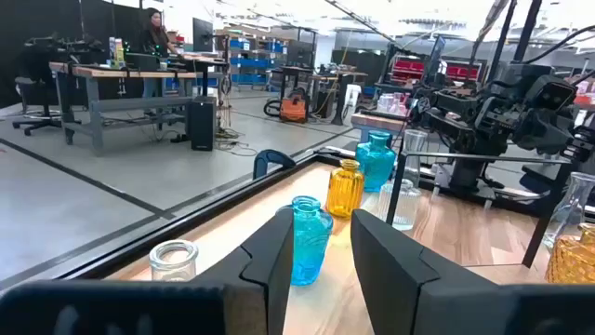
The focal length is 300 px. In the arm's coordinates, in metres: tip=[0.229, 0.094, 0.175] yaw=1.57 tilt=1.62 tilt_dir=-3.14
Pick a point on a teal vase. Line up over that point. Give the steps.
Teal vase: pixel (310, 236)
Going straight down, the gripper lands: below the picture
Error right in the picture ≈ 0.013 m
Error up in the picture ≈ 0.200 m
Picture right, in the arm's axes = (cos(yaw), sin(yaw)) = (cos(1.57), sin(1.57)) = (0.001, 1.000)
Picture up, in the arm's axes = (-sin(yaw), cos(yaw)) = (-1.000, 0.001)
Move = error right · picture right + error up · picture up = 0.013 · (0.001, 1.000) + 0.200 · (-1.000, 0.001) = (-0.200, 0.013) m
New position = tip + move = (0.229, 0.094) + (-0.200, 0.013) = (0.029, 0.107) m
Distance to move = √((-0.200)² + 0.013²) = 0.200 m
Lined up before moving (within 0.02 m)? 0.200 ≥ 0.02, so no
